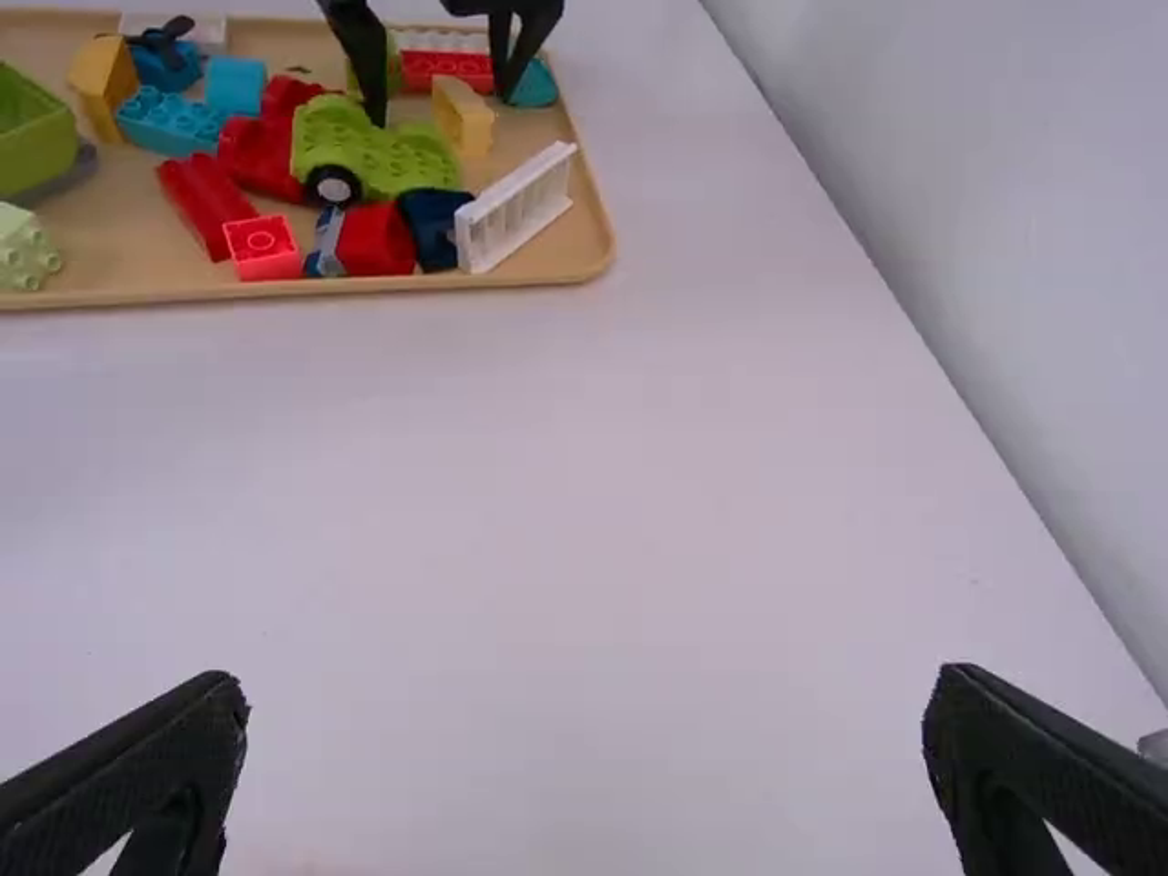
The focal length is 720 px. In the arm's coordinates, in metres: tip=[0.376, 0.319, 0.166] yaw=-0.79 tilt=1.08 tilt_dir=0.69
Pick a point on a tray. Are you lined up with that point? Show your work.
Tray: at (128, 247)
Spot straight below the gripper: (496, 866)
Error right in the picture ≈ -0.221 m
Error up in the picture ≈ 0.285 m
Picture right, in the arm's axes = (cos(yaw), sin(yaw)) = (cos(-0.79), sin(-0.79)) = (0.704, -0.710)
Picture up, in the arm's axes = (-sin(yaw), cos(yaw)) = (0.710, 0.704)
Move = error right × picture right + error up × picture up = -0.221 × (0.704, -0.710) + 0.285 × (0.710, 0.704) = (0.047, 0.358) m
Target = tip + move = (0.376, 0.319) + (0.047, 0.358) = (0.423, 0.677) m
Length of the move = √(0.047² + 0.358²) = 0.361 m
Lined up (within 0.02 m)? 0.361 ≥ 0.02, so no
